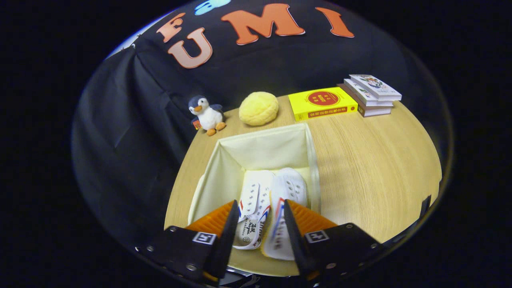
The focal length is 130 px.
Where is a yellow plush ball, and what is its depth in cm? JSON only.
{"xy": [258, 109], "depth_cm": 46.4}
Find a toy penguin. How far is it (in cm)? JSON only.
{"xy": [209, 112], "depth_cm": 58.0}
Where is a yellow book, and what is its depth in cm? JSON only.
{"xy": [328, 101], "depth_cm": 44.6}
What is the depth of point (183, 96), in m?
0.806
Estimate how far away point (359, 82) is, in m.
0.393
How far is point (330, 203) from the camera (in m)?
0.248
